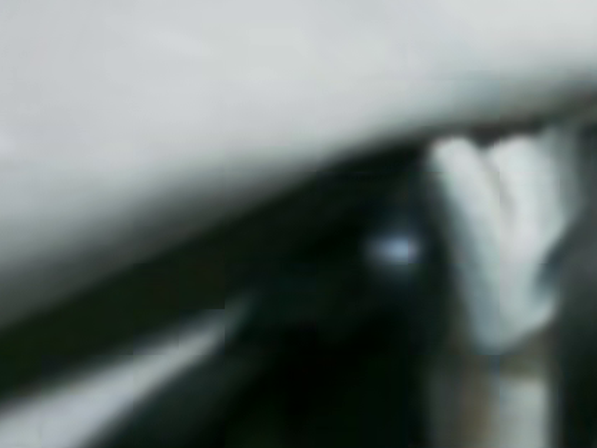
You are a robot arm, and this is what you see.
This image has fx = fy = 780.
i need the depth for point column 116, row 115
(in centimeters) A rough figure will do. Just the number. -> 10
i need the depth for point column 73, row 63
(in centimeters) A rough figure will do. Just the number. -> 10
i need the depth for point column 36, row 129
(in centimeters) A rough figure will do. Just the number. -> 10
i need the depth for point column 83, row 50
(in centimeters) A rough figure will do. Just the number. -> 10
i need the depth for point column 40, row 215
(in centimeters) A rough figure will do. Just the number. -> 10
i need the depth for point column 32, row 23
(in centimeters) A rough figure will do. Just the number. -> 10
